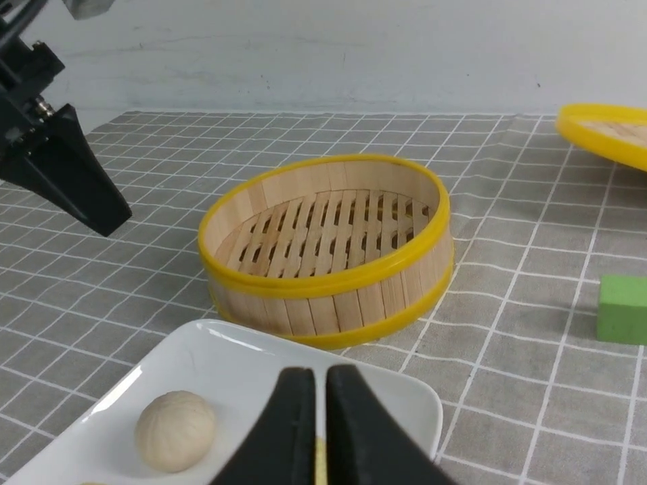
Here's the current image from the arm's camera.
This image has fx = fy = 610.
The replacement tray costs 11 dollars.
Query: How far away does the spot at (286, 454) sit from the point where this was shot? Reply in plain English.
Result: Maybe 8.2 cm.
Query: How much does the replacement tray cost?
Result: The replacement tray costs 11 dollars.
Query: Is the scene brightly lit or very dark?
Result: Brightly lit
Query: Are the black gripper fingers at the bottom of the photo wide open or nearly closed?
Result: Nearly closed
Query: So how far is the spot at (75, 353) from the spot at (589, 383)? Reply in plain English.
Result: They're about 40.5 cm apart.
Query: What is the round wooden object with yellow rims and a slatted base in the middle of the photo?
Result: A steamer basket
